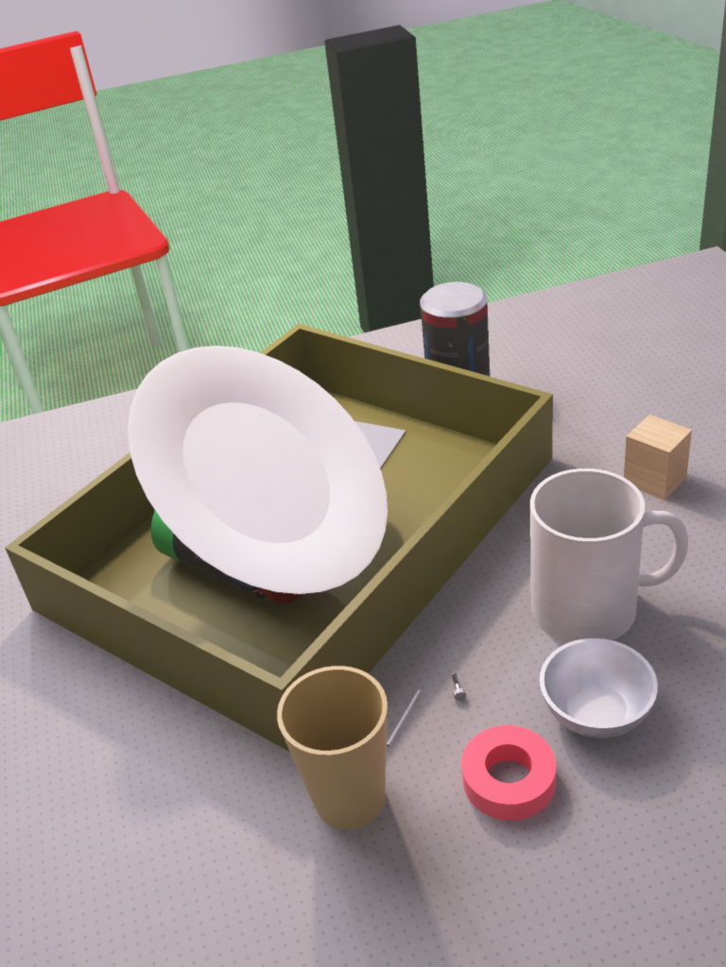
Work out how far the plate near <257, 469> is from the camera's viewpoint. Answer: 85.4 cm
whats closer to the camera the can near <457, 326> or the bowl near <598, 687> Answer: The bowl
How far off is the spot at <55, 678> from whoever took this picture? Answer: 84.2 cm
